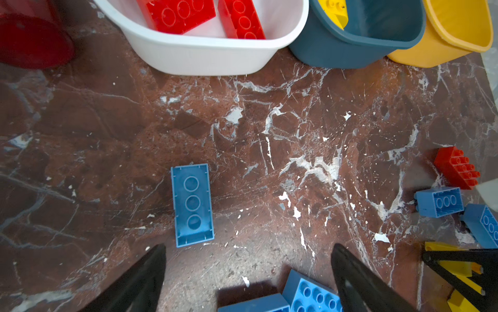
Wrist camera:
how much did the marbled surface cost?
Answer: Can't tell its price from a photo.
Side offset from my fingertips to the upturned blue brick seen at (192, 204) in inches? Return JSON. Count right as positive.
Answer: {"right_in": -1.9}
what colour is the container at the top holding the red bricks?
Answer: white
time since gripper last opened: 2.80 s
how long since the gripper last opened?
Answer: 2.80 s
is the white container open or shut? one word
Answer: Open
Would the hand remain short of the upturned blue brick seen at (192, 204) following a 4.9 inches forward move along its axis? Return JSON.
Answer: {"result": false}
